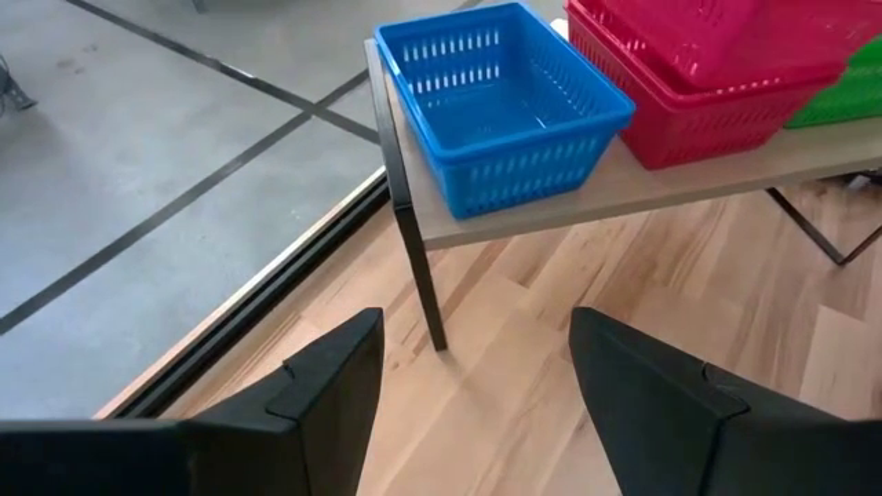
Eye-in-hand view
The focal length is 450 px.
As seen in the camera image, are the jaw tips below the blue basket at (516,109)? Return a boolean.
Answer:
True.
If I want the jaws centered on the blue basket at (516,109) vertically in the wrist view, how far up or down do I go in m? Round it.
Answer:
0.04 metres up.
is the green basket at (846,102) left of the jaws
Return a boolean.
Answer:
False
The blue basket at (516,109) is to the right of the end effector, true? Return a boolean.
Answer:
True
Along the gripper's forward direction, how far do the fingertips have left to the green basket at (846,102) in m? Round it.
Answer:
0.23 metres.
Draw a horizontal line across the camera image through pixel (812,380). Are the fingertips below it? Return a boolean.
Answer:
False.
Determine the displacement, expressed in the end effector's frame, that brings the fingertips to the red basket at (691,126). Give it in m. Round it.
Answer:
0.14 metres right, 0.04 metres up, 0.18 metres forward.
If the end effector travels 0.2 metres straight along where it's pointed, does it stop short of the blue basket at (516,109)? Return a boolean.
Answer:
True
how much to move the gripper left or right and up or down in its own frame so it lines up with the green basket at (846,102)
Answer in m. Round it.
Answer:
0.27 metres right, 0.05 metres up.
